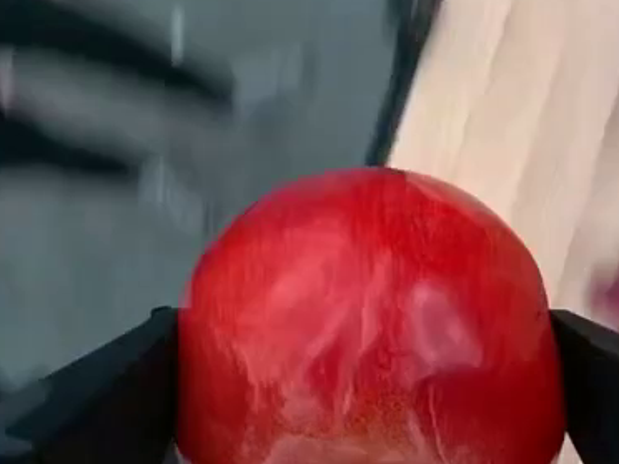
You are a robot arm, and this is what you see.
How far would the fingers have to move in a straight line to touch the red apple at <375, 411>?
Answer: roughly 0.032 m
